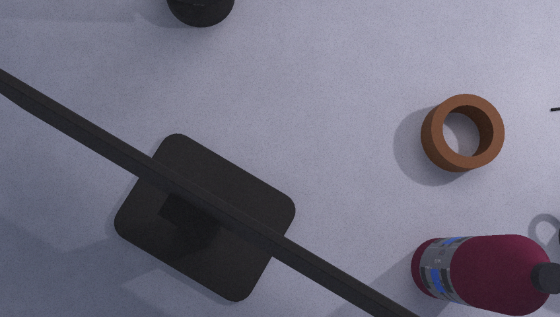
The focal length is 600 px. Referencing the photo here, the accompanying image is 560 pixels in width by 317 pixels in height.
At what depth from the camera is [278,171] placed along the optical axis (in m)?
0.89

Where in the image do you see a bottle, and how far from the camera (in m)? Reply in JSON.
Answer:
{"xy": [487, 272], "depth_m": 0.643}

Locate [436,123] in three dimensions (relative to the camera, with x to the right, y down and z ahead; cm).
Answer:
(22.5, -5.0, 87.0)

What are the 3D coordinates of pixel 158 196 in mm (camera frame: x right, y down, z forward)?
(-172, 54, 856)

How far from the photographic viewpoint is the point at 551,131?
93.5 cm

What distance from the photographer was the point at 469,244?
711mm

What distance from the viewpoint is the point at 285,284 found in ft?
2.83

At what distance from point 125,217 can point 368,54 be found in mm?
436

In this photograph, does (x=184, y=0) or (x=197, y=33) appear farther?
(x=197, y=33)

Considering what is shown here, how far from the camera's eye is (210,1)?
0.83 meters

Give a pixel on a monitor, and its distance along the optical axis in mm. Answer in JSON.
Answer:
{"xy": [222, 177], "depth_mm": 868}

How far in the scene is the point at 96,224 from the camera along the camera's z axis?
0.85 m

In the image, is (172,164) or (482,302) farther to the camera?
(172,164)

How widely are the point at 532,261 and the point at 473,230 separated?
294mm

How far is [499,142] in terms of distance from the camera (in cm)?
87.4

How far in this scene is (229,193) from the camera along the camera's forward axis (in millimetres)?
866

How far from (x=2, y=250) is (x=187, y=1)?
43.0 centimetres

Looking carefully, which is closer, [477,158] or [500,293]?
[500,293]

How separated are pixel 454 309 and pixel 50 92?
667 millimetres
